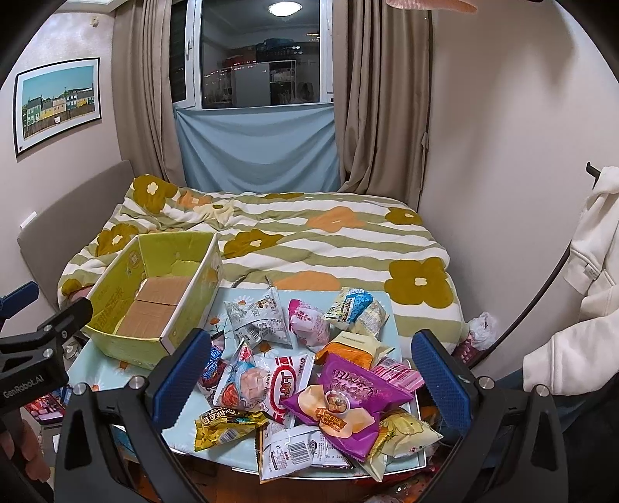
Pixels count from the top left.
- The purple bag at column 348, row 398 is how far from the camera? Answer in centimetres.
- 23.9 centimetres.
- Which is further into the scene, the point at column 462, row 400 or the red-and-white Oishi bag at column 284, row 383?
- The red-and-white Oishi bag at column 284, row 383.
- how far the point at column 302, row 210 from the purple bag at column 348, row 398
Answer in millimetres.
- 1095 millimetres.
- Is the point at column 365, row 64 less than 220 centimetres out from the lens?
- Yes.
